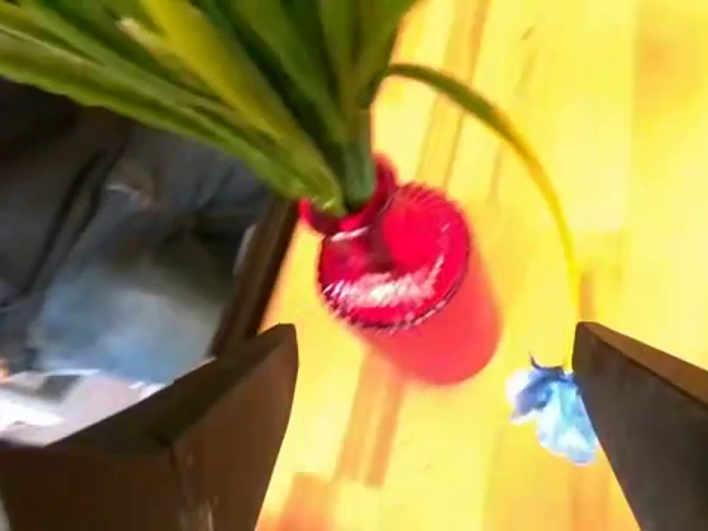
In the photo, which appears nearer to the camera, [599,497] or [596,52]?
[599,497]

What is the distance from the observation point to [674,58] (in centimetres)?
26.0

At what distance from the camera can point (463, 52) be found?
12.94 inches

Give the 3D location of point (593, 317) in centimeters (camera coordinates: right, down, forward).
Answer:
(11.6, 2.5, 22.2)

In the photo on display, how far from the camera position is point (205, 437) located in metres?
0.07

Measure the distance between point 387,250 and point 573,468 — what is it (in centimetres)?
13.7

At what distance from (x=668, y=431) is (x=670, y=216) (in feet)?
0.63

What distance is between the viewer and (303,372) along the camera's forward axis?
27.5cm

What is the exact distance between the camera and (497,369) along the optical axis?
23.0 centimetres

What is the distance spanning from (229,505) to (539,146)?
260 mm

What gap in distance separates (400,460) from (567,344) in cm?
9.9

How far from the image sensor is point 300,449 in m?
0.26

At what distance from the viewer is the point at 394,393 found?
24.8 centimetres

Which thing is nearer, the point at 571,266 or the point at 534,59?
the point at 571,266

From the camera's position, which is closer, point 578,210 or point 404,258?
point 404,258

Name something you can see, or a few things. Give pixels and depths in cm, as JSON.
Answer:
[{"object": "red vase", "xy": [406, 280], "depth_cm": 15.2}]

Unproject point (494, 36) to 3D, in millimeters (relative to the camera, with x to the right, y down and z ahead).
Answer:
(99, -160, 324)

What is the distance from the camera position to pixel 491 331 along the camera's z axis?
0.22 m
